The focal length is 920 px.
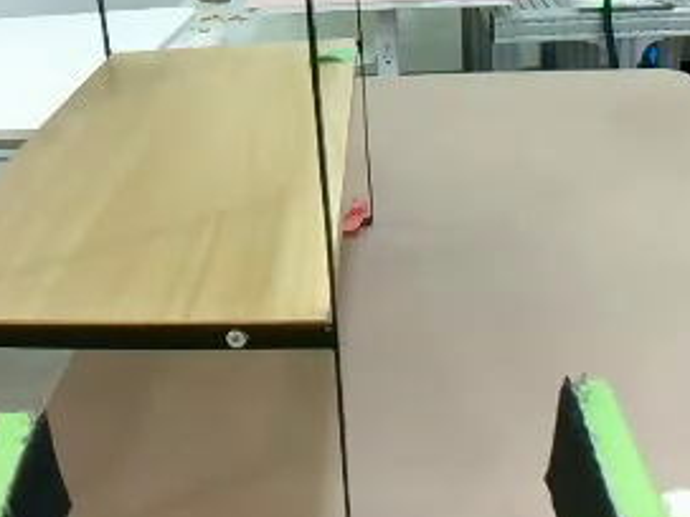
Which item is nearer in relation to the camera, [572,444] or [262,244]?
[572,444]

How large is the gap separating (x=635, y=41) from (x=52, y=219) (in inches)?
69.77

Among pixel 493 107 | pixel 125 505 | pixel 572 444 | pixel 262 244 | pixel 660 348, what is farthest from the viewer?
pixel 493 107

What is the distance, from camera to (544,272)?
686 millimetres

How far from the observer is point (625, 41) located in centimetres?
196.2

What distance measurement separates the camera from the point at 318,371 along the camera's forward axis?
59.0cm

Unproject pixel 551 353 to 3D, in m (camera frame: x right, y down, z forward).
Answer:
(0.135, 0.064, 0.592)

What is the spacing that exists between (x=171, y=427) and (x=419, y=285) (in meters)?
0.223

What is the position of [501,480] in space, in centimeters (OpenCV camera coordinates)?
(8.6, 12.2, 49.1)

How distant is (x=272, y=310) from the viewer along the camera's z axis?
35.0cm

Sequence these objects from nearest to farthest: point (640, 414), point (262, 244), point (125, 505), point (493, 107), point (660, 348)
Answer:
point (262, 244) < point (125, 505) < point (640, 414) < point (660, 348) < point (493, 107)

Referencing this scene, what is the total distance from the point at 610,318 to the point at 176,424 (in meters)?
0.300

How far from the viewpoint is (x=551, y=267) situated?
0.689 meters

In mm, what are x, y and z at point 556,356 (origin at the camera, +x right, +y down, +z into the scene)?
(139, 65, 593)

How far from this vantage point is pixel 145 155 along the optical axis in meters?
0.495

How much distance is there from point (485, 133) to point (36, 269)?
628mm

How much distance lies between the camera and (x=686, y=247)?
0.702 meters

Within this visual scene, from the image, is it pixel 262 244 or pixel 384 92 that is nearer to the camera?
pixel 262 244

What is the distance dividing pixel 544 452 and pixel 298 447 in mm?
140

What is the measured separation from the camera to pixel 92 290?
0.368 meters

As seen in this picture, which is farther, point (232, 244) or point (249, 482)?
point (249, 482)

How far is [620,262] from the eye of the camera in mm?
691

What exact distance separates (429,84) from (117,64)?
1.638ft
